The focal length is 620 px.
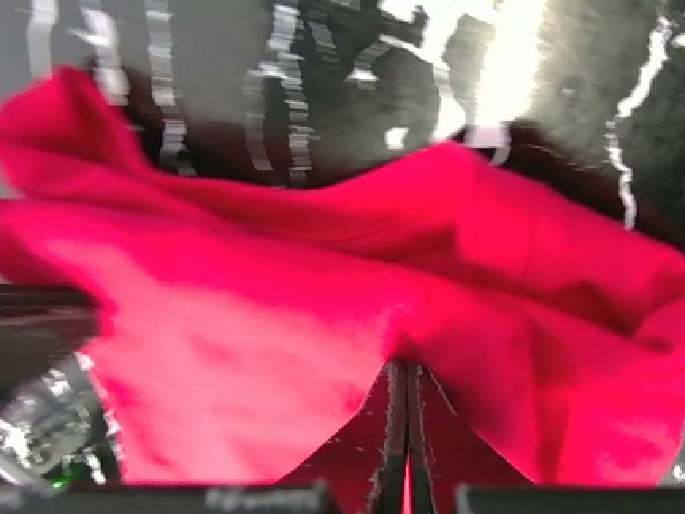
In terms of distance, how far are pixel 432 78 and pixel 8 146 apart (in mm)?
136

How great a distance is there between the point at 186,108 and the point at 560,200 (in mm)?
116

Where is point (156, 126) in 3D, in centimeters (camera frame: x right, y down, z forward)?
(-5.8, -4.1, 20.4)

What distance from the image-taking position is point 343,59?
15.2 cm

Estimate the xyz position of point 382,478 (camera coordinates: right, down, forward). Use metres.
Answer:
(0.005, 0.029, 0.080)

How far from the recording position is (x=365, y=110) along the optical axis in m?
0.155

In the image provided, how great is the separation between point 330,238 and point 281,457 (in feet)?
0.251

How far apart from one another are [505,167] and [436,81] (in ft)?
0.080

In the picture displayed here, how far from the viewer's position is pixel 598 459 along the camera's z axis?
0.136 meters

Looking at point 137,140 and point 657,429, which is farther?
point 137,140

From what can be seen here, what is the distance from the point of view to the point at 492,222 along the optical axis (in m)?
0.131

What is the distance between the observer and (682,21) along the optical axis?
10.6 cm

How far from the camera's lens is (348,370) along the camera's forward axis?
15.6cm

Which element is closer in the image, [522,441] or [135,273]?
[522,441]

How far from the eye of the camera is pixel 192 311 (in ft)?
0.580

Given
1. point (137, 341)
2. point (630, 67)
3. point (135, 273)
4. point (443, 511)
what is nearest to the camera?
point (443, 511)

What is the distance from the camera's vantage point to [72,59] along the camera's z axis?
0.701 ft

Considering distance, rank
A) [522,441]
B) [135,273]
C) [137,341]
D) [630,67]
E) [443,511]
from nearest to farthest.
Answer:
[443,511]
[630,67]
[522,441]
[135,273]
[137,341]

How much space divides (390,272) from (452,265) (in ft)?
0.048

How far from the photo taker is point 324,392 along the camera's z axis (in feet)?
0.555

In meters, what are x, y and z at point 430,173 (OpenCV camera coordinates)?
(0.020, -0.019, 0.142)

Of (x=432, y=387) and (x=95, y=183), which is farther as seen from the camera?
(x=95, y=183)

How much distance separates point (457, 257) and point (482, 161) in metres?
0.022
